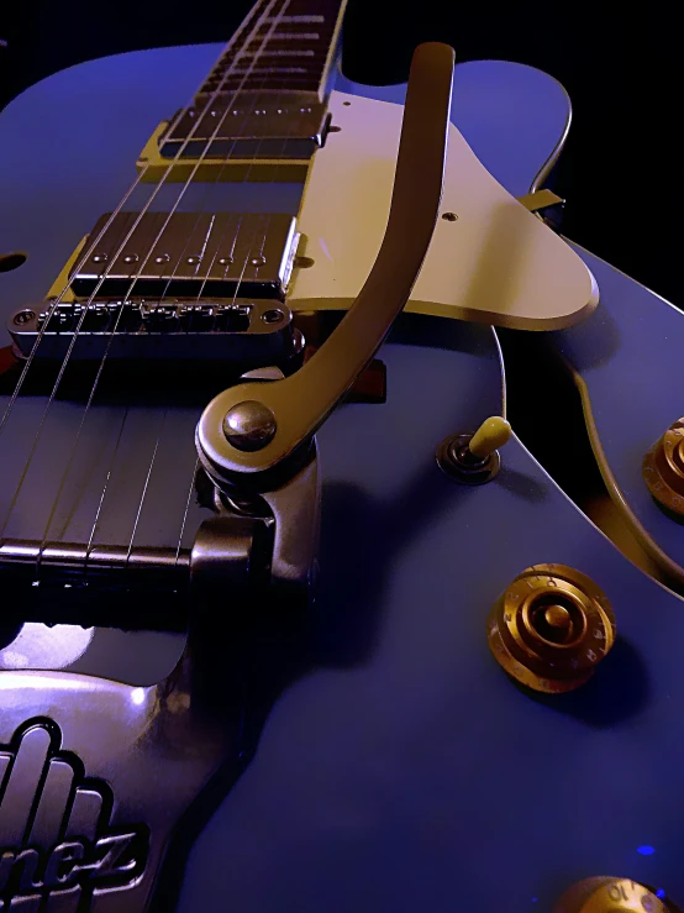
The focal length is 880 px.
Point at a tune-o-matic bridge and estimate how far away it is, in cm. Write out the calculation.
Location: (161, 330)
Opposite edges: (8, 328), (299, 335)
Size in the image = √((299 − 8)² + (335 − 328)²) = 291 px
Actual size ≈ 9.0 cm
Depth = focal length × actual size ÷ size in the image = 880 × 9.0 ÷ 291 = 27.2 cm
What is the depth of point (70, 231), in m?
0.34
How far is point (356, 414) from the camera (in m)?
0.27
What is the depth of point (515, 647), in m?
0.22
